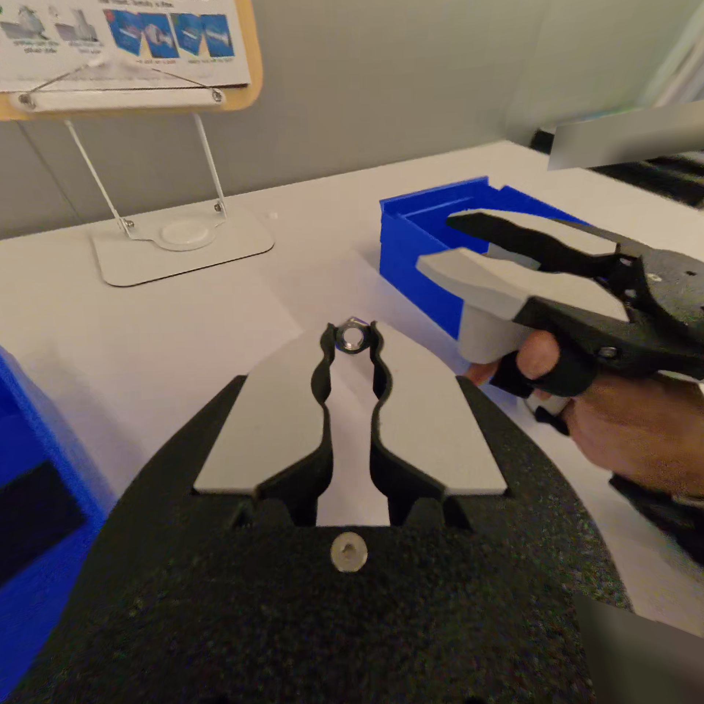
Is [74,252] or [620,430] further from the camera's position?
[74,252]

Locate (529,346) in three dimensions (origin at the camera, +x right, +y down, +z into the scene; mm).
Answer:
(80, -2, 134)

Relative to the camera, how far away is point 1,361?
6.82 inches

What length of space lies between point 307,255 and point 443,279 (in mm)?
340

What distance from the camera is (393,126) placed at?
661 millimetres

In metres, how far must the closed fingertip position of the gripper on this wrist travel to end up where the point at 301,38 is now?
0.582

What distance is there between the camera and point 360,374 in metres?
0.316

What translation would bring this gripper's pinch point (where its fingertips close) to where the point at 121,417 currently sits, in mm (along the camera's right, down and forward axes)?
(-203, 68, 117)

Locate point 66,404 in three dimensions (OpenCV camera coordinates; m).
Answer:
(-0.255, 0.047, 0.264)

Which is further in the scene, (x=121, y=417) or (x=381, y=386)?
(x=121, y=417)

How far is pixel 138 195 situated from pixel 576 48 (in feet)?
4.066

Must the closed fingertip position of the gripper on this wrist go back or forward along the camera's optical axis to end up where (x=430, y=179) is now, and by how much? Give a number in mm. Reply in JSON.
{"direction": "forward", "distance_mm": 539}

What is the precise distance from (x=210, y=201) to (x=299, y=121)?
0.723 feet

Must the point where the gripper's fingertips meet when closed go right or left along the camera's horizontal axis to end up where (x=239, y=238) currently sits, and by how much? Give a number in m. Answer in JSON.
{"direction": "left", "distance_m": 0.171}

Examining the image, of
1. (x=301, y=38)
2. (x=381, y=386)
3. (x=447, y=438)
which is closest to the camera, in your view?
(x=447, y=438)

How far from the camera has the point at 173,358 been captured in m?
0.306

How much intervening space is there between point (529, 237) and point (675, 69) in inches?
78.81

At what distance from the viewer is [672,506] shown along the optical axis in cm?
15.9

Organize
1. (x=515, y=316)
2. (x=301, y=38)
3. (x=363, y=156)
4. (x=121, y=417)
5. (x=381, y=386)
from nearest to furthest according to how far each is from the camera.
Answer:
(x=381, y=386) < (x=515, y=316) < (x=121, y=417) < (x=301, y=38) < (x=363, y=156)

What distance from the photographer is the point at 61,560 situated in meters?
0.191

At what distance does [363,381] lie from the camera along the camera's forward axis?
31.1 centimetres

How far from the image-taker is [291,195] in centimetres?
56.4

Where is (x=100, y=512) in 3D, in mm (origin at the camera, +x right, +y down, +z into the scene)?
(-111, 71, 130)

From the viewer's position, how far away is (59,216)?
431 mm

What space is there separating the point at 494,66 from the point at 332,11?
486 millimetres

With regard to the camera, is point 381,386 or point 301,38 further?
point 301,38

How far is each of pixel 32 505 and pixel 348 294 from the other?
334 mm
